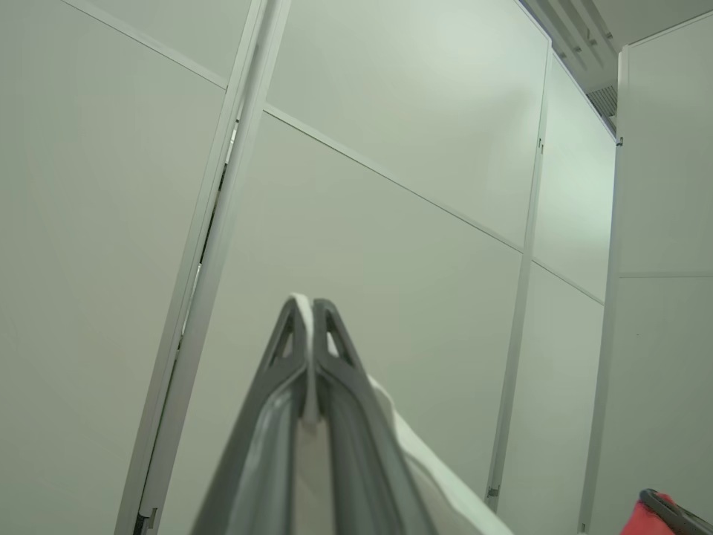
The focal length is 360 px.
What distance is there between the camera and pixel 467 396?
1007mm

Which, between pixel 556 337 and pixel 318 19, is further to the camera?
pixel 556 337

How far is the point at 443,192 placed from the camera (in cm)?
97.0

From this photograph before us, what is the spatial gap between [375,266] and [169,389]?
1.599ft

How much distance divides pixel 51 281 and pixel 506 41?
4.383 feet

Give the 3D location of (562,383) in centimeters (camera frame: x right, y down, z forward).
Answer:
(74.1, 41.9, 136.5)

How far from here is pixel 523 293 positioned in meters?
1.18

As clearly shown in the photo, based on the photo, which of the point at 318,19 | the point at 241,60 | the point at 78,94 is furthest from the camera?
the point at 318,19

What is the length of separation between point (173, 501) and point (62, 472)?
0.18 metres

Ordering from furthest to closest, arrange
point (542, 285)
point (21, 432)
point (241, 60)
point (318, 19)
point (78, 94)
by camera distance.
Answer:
1. point (542, 285)
2. point (318, 19)
3. point (241, 60)
4. point (78, 94)
5. point (21, 432)

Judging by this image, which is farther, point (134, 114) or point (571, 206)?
point (571, 206)

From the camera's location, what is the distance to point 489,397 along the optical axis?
3.492ft

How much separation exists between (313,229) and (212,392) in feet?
1.20

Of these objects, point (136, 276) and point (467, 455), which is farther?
point (467, 455)

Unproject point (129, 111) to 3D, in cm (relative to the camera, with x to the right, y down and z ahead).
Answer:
(-35.4, -24.7, 54.0)

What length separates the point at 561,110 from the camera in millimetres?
1310

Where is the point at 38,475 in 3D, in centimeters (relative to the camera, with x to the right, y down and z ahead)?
(-44.5, 29.3, 43.8)

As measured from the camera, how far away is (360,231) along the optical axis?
2.668 feet

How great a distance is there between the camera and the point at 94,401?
493 mm

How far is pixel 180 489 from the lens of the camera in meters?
0.57

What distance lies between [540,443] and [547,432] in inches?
1.93

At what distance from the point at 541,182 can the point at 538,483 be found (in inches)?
38.66

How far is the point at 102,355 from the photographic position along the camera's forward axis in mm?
504
